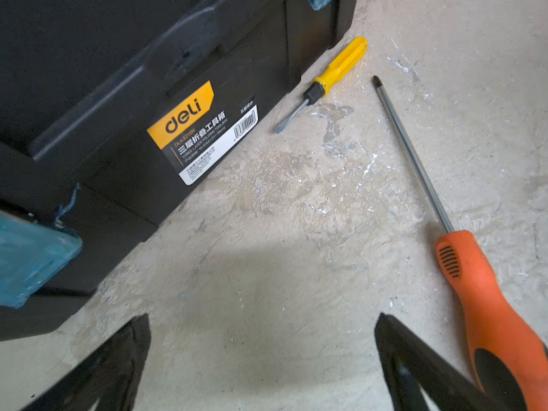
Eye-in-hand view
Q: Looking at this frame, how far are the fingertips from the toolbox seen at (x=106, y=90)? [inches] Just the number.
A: 4.7
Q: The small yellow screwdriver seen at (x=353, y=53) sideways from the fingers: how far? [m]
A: right: 0.085
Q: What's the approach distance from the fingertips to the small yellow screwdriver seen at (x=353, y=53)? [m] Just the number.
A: 0.198
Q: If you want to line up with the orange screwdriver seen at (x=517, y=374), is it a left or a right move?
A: right
